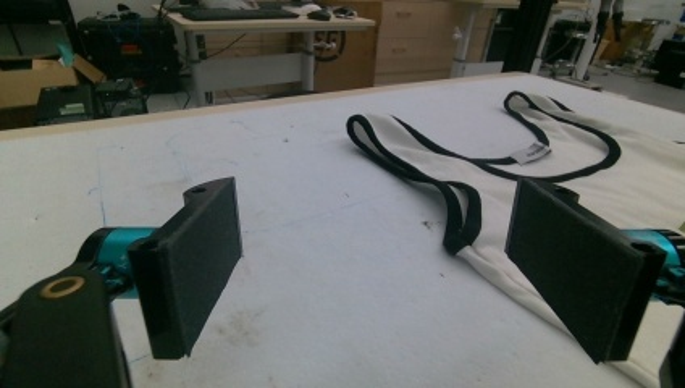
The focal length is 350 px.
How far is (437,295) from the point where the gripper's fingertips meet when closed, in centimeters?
8.1

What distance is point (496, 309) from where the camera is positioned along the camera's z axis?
166 mm

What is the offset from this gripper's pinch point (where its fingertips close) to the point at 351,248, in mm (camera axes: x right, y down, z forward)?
(-5, 23, 84)

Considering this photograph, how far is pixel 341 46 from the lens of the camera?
2090mm

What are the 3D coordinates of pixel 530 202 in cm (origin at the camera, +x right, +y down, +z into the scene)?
(5.1, 0.2, 9.5)

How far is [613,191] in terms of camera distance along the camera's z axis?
273mm

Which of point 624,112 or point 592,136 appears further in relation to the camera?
point 624,112

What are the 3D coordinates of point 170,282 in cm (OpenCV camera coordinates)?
(-3.2, 1.7, 6.6)

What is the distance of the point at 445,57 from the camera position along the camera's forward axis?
268.9 centimetres

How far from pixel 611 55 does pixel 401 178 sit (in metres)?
4.436

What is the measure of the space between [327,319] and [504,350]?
0.253ft

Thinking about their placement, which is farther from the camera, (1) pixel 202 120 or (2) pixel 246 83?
(2) pixel 246 83

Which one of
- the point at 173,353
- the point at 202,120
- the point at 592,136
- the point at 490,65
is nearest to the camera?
the point at 173,353

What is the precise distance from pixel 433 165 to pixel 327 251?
141mm

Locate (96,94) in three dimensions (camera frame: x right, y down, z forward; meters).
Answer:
(-0.948, -0.383, 1.337)

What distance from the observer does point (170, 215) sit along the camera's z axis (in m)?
0.211

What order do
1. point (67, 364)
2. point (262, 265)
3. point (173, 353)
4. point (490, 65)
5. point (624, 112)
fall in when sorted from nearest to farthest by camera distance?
point (67, 364) → point (173, 353) → point (262, 265) → point (624, 112) → point (490, 65)

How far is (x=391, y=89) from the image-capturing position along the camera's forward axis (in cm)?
47.5

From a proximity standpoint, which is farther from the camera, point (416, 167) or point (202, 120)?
point (202, 120)

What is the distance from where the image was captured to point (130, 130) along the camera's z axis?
1.031 feet

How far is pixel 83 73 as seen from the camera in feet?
5.707

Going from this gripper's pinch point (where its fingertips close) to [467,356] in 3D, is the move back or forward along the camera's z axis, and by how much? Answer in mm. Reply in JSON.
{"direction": "forward", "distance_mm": 31}

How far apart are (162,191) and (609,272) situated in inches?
9.45

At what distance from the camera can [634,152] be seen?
1.125 ft

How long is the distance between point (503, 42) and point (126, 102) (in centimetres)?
229.1

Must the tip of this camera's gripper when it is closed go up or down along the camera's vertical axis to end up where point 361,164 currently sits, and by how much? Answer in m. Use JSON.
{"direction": "up", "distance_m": 0.032}

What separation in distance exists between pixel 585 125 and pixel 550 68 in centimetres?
350.5
